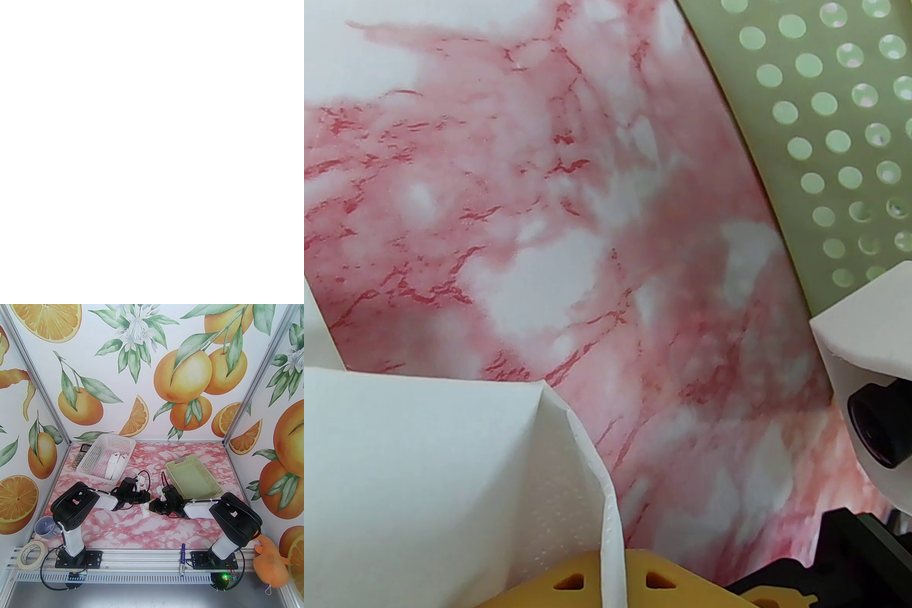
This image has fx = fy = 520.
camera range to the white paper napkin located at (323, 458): 5.1cm
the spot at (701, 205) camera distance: 16.3cm
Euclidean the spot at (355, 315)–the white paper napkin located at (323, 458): 3.2cm
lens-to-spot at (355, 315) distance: 7.8cm
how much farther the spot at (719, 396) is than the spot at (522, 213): 5.6cm
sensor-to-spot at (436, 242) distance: 9.1cm
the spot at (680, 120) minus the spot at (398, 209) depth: 7.3cm
